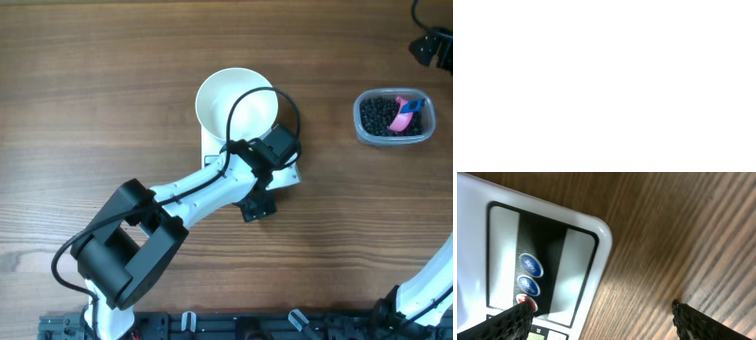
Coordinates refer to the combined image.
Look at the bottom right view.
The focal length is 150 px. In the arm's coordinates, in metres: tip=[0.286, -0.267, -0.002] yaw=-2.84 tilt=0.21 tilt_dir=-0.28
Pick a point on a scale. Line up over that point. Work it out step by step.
Scale: pixel (579, 249)
Where the gripper would land: (608, 300)
Error right in the image ≈ -0.013 m
Error up in the image ≈ 0.041 m
Image right, in the arm's axes = (cos(yaw), sin(yaw)) = (cos(-2.84), sin(-2.84)) = (-0.955, -0.297)
Image up, in the arm's axes = (-sin(yaw), cos(yaw)) = (0.297, -0.955)
Move = error right * image right + error up * image up = -0.013 * (-0.955, -0.297) + 0.041 * (0.297, -0.955) = (0.025, -0.035) m
Goal = tip + move = (0.286, -0.267) + (0.025, -0.035) = (0.311, -0.302) m
Distance to move = sqrt(0.025^2 + (-0.035)^2) = 0.043 m
Lined up to begin with (within 0.02 m)? 0.043 >= 0.02, so no
